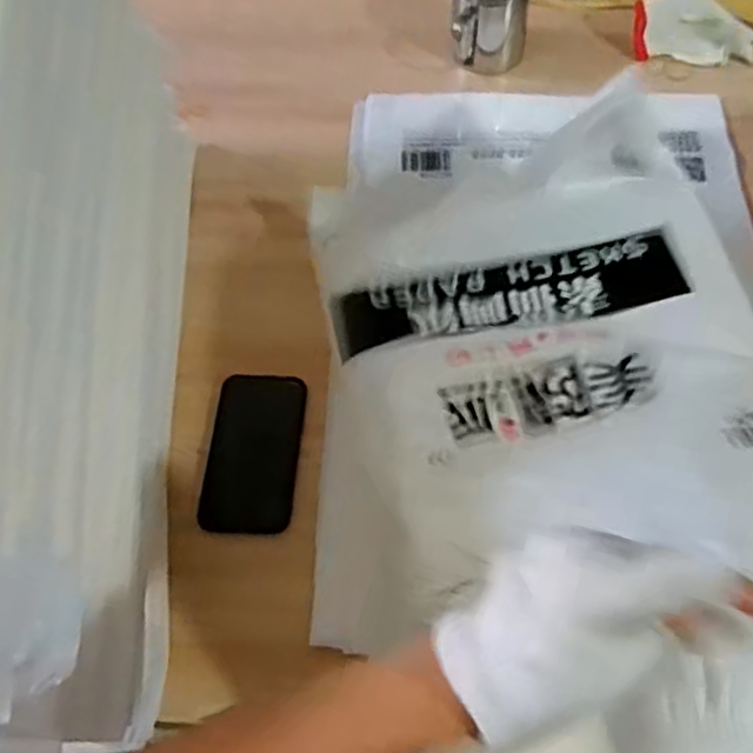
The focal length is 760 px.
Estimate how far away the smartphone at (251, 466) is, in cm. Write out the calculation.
Opposite edges: (262, 374), (241, 536)
Physical size parallel to the image plane ≈ 14.5 cm
Apparent size = sqrt((262 - 241)^2 + (536 - 374)^2) = 163 px
Distance from the camera = focal length * physical size / apparent size = 760 * 14.5 / 163 = 67.6 cm
